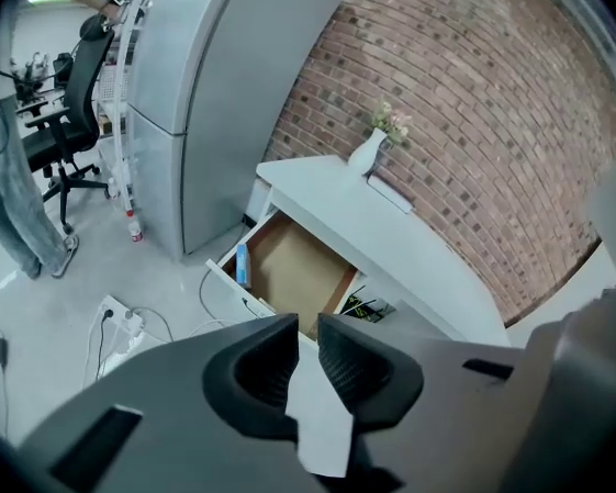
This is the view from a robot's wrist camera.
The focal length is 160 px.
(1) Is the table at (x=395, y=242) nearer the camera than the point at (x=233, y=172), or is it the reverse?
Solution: the table at (x=395, y=242)
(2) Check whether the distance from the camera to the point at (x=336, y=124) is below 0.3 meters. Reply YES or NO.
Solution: NO
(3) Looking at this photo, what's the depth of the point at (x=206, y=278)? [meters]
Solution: 0.89 meters
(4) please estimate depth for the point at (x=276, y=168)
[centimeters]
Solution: 35 centimeters
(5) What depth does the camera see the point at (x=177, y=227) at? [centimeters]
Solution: 67 centimeters
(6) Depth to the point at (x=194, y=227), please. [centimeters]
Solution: 80 centimeters
